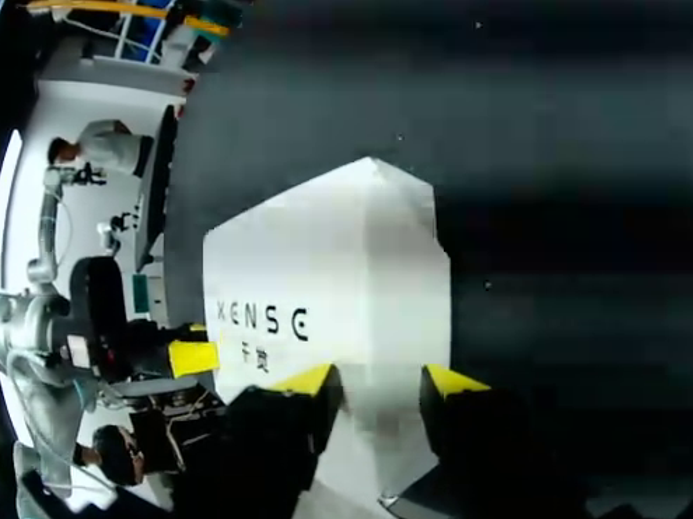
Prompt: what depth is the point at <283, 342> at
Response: 13.1 cm

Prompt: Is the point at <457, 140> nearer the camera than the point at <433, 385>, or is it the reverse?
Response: the point at <433, 385>

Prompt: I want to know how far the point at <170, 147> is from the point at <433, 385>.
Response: 149.4 cm

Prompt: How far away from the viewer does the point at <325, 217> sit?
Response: 11.0 cm

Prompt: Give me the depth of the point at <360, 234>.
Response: 9.6 cm

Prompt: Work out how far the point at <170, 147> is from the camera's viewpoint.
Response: 114.9 cm

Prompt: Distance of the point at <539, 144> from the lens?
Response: 9.4 cm

